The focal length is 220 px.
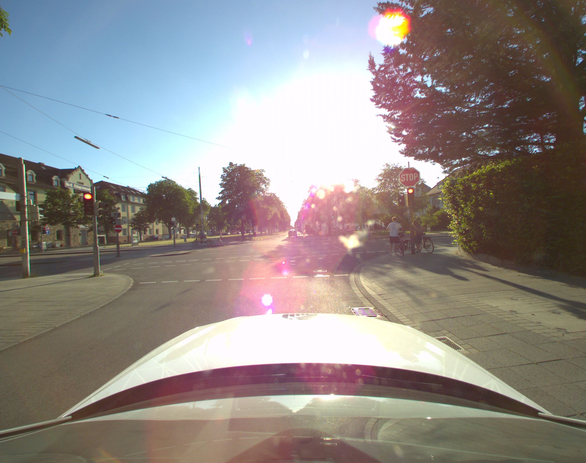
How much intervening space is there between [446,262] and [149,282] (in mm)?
9801

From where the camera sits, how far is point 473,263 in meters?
6.97

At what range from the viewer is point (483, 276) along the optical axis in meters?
5.44

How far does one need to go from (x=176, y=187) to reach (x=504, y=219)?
208 feet

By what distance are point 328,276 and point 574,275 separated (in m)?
5.58

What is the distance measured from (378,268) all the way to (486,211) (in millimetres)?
3522

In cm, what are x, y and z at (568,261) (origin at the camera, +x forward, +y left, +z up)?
(480, -594, -68)

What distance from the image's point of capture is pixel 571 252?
4.75 m

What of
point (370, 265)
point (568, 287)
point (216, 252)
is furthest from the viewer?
point (216, 252)

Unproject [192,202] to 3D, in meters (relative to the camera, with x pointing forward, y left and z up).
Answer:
(60.98, 29.12, 7.51)

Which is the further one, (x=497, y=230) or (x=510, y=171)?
(x=497, y=230)

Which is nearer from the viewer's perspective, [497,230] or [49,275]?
[497,230]

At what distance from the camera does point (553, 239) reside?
16.4 feet

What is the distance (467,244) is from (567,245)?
10.3 feet

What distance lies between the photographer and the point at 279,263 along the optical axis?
10.0m

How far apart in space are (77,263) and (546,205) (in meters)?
20.8

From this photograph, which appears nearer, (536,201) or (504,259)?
(536,201)

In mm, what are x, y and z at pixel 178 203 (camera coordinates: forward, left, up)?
(56472, 30689, 6781)

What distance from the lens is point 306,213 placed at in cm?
4623

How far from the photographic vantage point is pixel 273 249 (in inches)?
648

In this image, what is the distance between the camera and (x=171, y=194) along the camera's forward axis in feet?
195

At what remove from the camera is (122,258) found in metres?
14.4

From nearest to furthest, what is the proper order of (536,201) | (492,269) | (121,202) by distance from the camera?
1. (536,201)
2. (492,269)
3. (121,202)
